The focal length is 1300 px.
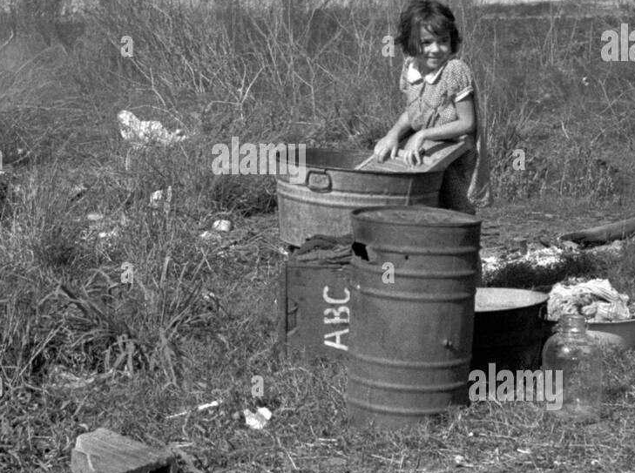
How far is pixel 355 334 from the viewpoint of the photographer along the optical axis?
5016 millimetres

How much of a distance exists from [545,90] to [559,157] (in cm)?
232

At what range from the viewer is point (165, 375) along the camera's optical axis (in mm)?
5463

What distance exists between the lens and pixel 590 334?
5.87 meters

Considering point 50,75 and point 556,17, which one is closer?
point 50,75

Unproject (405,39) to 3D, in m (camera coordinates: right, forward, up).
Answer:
(0.41, 5.99, 0.91)

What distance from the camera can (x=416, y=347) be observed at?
16.1 feet

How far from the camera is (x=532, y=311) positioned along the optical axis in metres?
5.65

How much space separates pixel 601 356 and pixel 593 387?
0.85ft

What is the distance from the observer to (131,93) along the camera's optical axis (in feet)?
35.0

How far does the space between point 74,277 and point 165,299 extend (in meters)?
0.53

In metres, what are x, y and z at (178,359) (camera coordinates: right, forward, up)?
(-0.60, 5.62, -0.53)

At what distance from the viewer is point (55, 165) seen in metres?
7.97

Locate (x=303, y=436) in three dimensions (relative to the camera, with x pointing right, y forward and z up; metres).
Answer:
(-0.05, 4.97, -0.76)

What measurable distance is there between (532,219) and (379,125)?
5.35ft

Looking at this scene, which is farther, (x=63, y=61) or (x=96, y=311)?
(x=63, y=61)

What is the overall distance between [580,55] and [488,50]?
81.6 inches

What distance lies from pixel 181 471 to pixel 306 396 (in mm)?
857

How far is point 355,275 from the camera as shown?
5002mm

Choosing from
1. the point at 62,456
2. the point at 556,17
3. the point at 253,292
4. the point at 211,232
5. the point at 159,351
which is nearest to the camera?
the point at 62,456

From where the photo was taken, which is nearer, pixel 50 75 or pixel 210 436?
pixel 210 436

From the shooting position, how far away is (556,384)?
5.47 m

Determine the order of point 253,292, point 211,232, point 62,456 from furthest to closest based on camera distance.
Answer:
1. point 211,232
2. point 253,292
3. point 62,456
